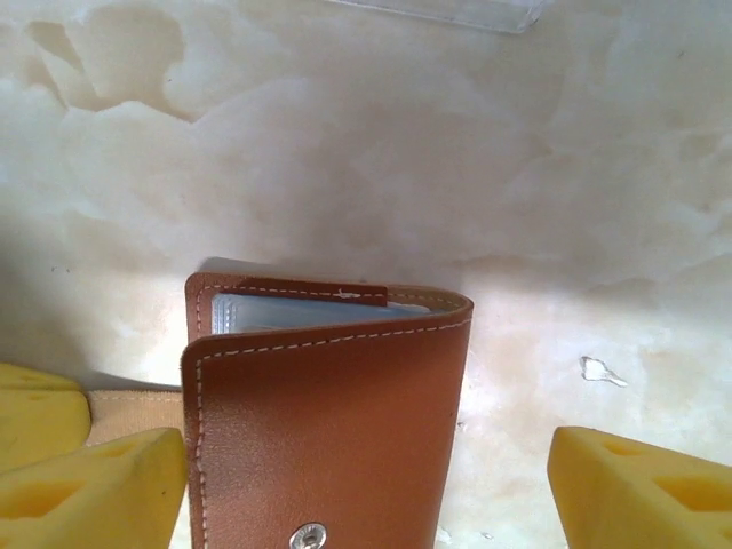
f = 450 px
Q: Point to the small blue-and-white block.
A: I'd need a view that shows the small blue-and-white block, and this one doesn't.
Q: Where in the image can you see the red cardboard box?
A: I can't answer that: there isn't a red cardboard box in the photo.
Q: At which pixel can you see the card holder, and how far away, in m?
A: [333, 379], 0.098 m
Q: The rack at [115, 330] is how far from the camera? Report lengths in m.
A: I don't see a rack.
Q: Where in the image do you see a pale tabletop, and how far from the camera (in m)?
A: [344, 150], 0.120 m
